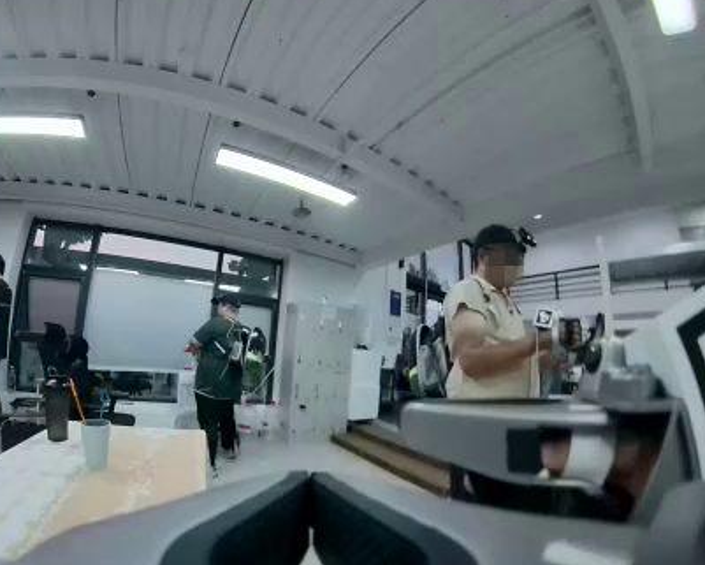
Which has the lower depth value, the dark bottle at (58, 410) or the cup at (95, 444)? The cup
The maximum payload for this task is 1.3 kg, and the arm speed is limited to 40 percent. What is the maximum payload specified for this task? 1.3 kg
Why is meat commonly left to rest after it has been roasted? Resting allows the meat to retain more of its juices when it is carved.
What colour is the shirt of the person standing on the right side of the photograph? The shirt is a pale cream or beige colour.
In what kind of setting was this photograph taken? The photograph was taken indoors, in a bright room with large windows and ceiling lights.
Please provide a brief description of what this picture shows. The picture shows a room in which a person in a cap and a light shirt stands near some equipment on the right, another person in dark clothing stands near the windows, and a table with drinking vessels is on the left.
